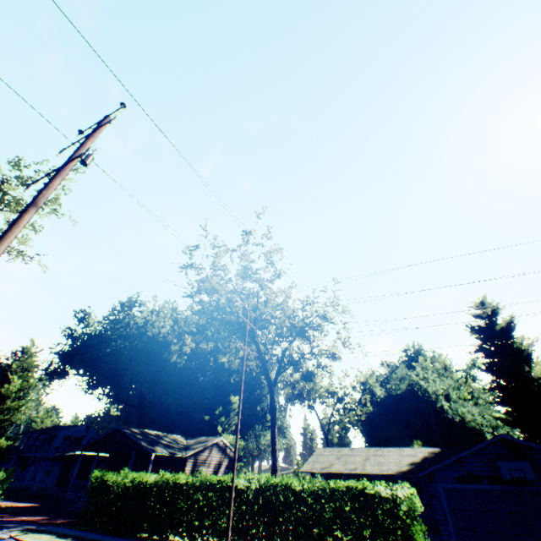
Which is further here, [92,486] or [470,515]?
[92,486]

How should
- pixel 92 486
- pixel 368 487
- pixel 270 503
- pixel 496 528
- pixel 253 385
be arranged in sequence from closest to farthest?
pixel 368 487 < pixel 270 503 < pixel 496 528 < pixel 92 486 < pixel 253 385

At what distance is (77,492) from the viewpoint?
27.5 metres

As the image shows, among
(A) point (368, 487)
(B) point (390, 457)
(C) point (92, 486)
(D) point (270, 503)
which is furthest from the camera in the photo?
(B) point (390, 457)

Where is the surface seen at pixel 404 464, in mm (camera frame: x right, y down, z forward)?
(11671, 16899, 23562)

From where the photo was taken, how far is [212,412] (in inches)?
2092

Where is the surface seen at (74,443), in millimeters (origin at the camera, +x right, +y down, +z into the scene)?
(-37777, 33371, 52219)

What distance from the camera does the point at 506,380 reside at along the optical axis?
32.4 metres

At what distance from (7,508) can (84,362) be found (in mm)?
37074

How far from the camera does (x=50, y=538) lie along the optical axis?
558 inches

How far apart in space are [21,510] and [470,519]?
34.5 m

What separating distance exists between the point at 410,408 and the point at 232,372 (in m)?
34.0

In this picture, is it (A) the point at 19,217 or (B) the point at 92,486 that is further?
(B) the point at 92,486

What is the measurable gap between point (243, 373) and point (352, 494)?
7.35m

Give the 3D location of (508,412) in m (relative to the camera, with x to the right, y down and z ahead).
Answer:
(27.60, 16.52, 31.38)

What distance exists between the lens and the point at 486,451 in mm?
17922

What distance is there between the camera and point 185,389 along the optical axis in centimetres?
4841

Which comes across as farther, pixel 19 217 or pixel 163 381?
pixel 163 381

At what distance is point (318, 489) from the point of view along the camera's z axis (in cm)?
1273

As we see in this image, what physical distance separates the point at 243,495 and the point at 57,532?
11287 mm

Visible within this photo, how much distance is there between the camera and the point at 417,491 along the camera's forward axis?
21.8 m

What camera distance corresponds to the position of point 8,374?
1518 inches

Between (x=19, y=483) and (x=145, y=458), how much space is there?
107 feet
